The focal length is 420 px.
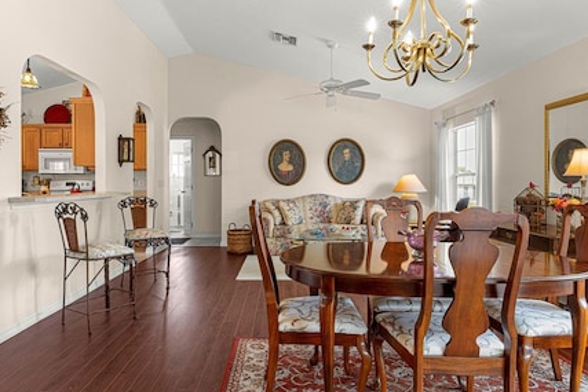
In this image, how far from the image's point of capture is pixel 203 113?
294 inches

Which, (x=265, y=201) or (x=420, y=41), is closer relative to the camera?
(x=420, y=41)

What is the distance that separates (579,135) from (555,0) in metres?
1.26

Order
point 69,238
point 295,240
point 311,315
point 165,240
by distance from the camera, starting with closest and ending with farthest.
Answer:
point 311,315
point 69,238
point 165,240
point 295,240

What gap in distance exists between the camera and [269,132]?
757cm

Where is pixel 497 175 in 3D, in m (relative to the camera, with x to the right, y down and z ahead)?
(2.53, -0.27, 5.32)

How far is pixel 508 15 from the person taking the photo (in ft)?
12.1

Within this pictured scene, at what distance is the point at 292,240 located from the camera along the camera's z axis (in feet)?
21.6

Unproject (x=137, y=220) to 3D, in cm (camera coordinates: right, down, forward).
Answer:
(-262, 40, 690)

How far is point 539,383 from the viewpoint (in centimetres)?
263

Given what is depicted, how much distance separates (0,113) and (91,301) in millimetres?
2121

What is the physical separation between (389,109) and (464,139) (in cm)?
161

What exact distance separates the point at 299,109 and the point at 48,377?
19.3 ft

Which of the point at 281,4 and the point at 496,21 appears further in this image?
the point at 281,4

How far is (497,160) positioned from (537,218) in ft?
4.06

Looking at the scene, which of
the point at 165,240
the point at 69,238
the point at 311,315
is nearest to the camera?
the point at 311,315

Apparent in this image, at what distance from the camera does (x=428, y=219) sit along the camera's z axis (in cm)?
167

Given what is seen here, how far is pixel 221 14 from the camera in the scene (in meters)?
5.25

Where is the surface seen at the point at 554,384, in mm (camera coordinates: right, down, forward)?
(1539, 1114, 2606)

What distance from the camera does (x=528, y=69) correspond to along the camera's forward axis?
15.2 feet

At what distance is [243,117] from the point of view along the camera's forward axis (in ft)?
24.7

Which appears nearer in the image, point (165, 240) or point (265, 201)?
point (165, 240)

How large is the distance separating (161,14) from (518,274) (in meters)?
5.30
